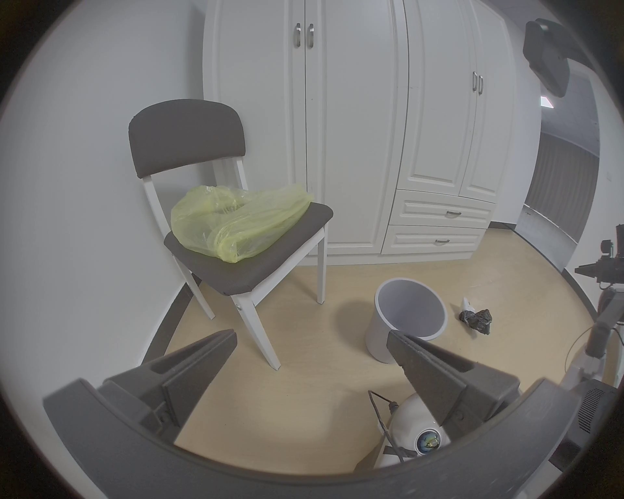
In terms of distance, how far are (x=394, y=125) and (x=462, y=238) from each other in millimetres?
827

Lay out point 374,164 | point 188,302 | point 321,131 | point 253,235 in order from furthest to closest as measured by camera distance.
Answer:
point 188,302 → point 374,164 → point 321,131 → point 253,235

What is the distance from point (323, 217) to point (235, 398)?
2.066 ft

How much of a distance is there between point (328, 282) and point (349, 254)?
19.2 cm

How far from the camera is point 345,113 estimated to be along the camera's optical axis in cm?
51.0

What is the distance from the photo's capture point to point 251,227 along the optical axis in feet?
0.901

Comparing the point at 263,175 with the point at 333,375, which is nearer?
the point at 333,375

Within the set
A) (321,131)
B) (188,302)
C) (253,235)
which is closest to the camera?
(253,235)

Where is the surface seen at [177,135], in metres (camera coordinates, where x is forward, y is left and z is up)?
(0.330, 0.374, 0.320)

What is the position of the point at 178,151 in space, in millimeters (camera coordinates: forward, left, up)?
(351, 372, 275)

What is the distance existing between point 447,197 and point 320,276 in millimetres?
763

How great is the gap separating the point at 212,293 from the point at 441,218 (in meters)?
1.271

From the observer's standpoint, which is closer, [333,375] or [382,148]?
[333,375]

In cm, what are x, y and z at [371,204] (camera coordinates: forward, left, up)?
(72.8, -27.1, 21.0)

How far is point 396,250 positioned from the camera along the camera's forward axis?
88.4 centimetres

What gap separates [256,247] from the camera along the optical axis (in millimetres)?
280

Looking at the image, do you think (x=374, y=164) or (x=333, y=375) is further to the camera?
(x=374, y=164)

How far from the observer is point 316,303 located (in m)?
0.732

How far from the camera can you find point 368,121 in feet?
1.722

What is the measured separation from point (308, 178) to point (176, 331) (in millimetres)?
880

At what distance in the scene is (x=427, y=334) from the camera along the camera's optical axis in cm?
42.6

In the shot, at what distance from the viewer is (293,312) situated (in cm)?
69.6

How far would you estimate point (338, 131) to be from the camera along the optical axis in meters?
0.549
